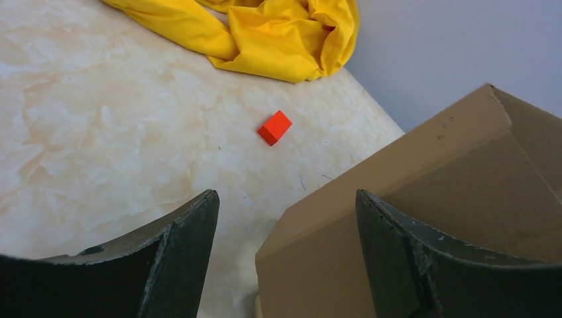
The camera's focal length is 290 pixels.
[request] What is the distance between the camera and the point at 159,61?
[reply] around 28.7 centimetres
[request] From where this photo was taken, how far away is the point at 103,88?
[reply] around 23.1 centimetres
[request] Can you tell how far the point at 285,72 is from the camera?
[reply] around 40.7 centimetres
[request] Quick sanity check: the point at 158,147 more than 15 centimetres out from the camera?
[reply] yes
